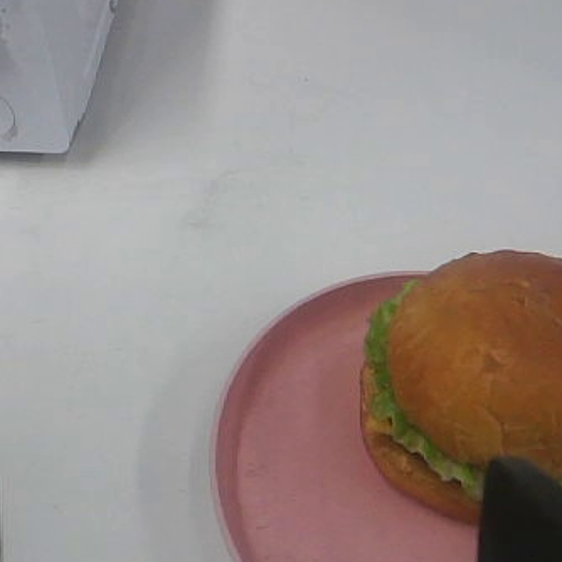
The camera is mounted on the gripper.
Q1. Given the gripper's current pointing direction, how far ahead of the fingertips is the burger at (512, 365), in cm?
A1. 18.6

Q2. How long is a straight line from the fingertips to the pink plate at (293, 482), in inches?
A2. 10.7

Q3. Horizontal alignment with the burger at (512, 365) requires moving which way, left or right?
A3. right

